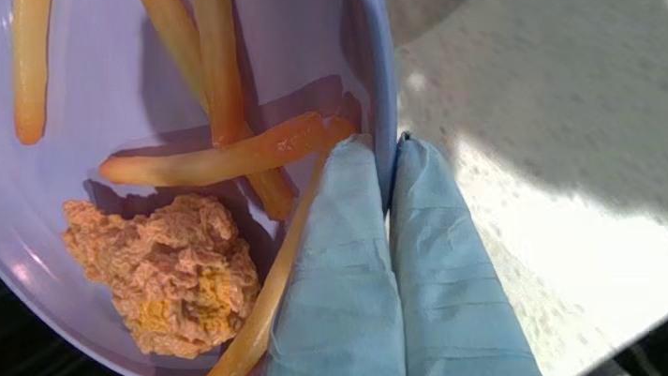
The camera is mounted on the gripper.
The image puts pixel (110, 173) at a depth of 193 millimetres.
Pixel (652, 4) and pixel (110, 173) are 189 millimetres apart.
Pixel (652, 4) lies at roughly 205 millimetres from the camera.
The image puts pixel (530, 295) at a depth of 266 millimetres.
Measured point to point, pixel (594, 216) and pixel (510, 59) are 70 millimetres apart.
